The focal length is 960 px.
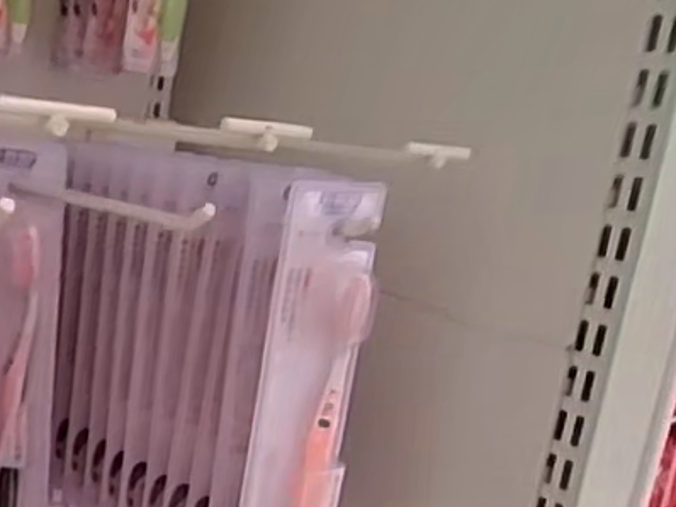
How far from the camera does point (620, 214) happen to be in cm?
53.2

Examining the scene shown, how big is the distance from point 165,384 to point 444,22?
28.6cm

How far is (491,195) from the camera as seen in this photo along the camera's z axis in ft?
1.983

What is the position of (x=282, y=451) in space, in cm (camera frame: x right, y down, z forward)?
(-2.7, 10.0, 47.8)

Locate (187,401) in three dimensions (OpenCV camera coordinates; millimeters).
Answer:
(-78, 77, 496)

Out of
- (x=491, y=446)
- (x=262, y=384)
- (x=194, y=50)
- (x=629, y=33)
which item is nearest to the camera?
(x=262, y=384)

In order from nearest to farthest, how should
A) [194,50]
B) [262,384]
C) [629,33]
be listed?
[262,384], [629,33], [194,50]

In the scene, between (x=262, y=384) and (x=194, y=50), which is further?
(x=194, y=50)

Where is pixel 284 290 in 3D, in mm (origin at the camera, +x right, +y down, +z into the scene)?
(-25, 17, 450)

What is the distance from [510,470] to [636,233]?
0.154 metres

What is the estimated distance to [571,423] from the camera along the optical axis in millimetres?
544

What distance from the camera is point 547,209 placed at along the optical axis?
0.572 metres

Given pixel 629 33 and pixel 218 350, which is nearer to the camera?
pixel 218 350

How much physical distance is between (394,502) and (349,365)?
20.4 cm

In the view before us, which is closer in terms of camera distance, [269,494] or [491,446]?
[269,494]

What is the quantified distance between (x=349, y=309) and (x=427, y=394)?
187mm

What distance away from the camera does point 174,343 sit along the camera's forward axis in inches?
19.96

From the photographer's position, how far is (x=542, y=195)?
57.5 centimetres

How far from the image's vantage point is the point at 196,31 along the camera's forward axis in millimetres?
724

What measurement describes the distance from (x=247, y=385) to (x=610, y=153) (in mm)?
230

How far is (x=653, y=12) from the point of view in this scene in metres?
0.526

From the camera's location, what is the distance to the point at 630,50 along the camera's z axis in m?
0.534

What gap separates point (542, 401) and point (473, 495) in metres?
0.081
